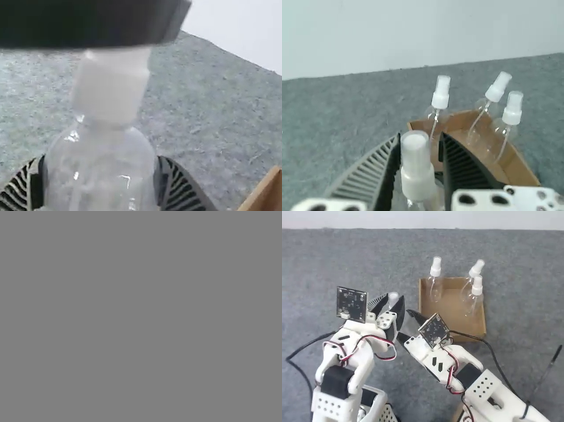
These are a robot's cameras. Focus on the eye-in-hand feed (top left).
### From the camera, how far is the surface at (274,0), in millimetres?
398 mm.

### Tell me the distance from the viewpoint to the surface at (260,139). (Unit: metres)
0.325 m.

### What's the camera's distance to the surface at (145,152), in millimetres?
121 mm.

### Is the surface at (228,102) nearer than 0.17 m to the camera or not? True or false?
False.

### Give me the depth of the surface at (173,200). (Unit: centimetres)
10.2 cm.

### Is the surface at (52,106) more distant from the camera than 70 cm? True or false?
False.

